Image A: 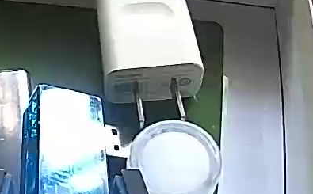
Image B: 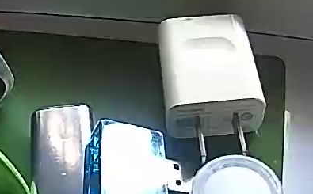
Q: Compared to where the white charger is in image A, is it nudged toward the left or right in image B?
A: right
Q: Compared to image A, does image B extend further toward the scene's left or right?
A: left
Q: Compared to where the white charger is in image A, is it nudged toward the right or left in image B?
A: right
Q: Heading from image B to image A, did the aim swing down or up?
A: down
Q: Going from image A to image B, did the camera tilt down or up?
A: up
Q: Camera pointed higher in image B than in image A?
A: yes
